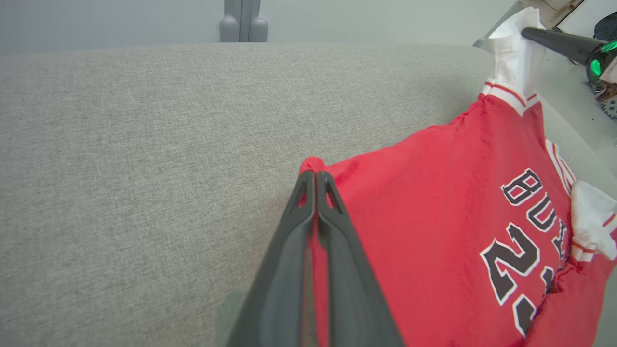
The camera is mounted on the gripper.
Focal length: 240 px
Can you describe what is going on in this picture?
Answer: A red garment with white trim and black-and-white lettering lies on a grey surface. Dark gripper fingers reach in from the bottom of the view and meet at the garment's edge. At the upper right, another dark device with a green glow is at a white part of the garment.
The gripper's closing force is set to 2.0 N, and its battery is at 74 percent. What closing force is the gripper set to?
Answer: 2.0 N
Compute the depth of the jersey at <434, 217> in camera coordinates. Measure in centimeters. Digits only.
Answer: 18.7
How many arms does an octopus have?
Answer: Eight
What distance separates the jersey at <434, 217> from the spot at <318, 58> in centimeters? Digits only.
Answer: 21.9
How far is the spot at <163, 290> away from the spot at <382, 90> in centimeters? Digits only.
Answer: 27.7
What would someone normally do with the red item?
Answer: Wear it as clothing
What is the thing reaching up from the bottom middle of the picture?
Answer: It is a dark gripper with two long fingers that come together at the tip.
